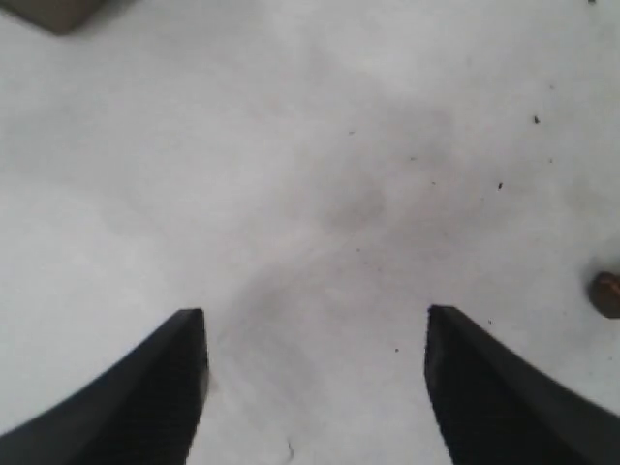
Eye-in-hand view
Estimate depth: pixel 184,113. Reply in plain English.
Its depth is about 20.1 centimeters.

Measure how far pixel 160,316 and pixel 323,161 are from each other. Reply in plain English.
roughly 9.7 centimeters

please estimate depth for pixel 323,161
Reply in plain English.
I'd say 20.2 centimeters.

Say whether pixel 255,102 is located less than 9 centimeters from the camera that shot this. Return a boolean.
false

